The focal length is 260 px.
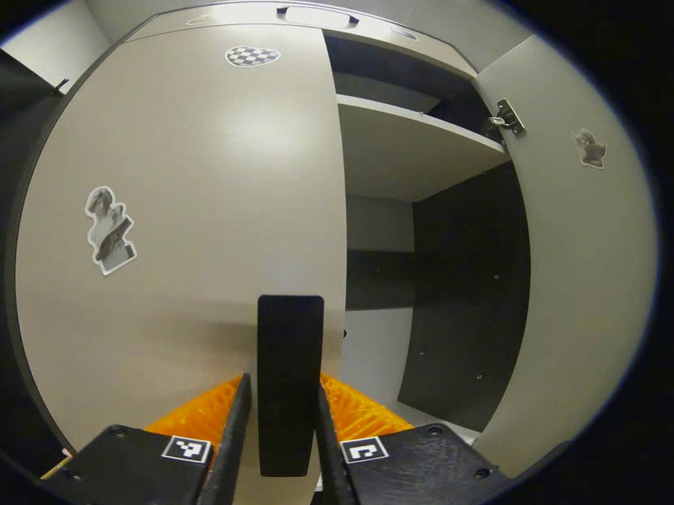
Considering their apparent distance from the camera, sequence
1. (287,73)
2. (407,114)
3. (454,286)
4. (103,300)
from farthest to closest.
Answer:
1. (454,286)
2. (407,114)
3. (287,73)
4. (103,300)

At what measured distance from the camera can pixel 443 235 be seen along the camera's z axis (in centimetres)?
38.8

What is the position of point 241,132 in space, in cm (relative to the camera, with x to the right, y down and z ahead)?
(-5.4, -8.5, 13.5)

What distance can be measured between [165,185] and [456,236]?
36.5 cm

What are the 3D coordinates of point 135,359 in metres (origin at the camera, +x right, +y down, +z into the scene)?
(-0.111, 0.070, 0.101)

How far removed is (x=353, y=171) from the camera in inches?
12.81

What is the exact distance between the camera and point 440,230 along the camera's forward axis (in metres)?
0.40

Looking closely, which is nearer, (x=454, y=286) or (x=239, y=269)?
(x=239, y=269)

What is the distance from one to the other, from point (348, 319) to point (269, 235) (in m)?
0.33

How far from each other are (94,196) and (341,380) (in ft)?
1.53

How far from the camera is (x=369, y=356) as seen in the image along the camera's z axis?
0.43 m

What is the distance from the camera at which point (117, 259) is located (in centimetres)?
10.4

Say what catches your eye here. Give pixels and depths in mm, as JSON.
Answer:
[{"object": "black vertical handle", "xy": [290, 373], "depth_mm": 100}, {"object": "pale shelf", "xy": [408, 155], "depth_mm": 274}]

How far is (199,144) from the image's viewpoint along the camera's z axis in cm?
12.6

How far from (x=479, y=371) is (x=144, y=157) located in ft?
1.40

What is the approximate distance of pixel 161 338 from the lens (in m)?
0.11

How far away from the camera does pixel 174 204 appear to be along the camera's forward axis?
0.388 feet
